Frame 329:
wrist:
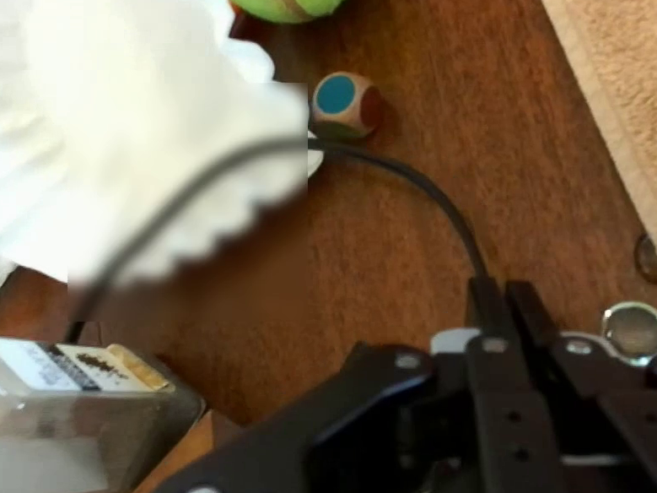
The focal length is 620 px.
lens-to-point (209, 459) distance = 9.5 centimetres
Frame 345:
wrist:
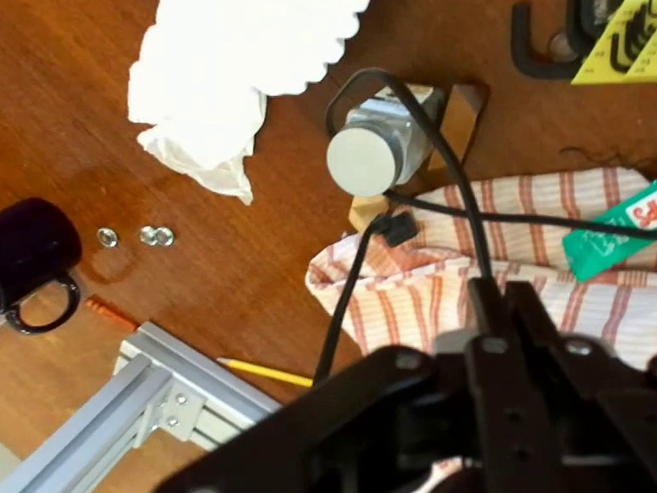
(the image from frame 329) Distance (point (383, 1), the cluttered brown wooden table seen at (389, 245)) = 10.2 centimetres
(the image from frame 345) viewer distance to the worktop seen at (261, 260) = 56.0 centimetres
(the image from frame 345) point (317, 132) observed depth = 47.8 centimetres
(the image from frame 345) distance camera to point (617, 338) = 38.2 centimetres
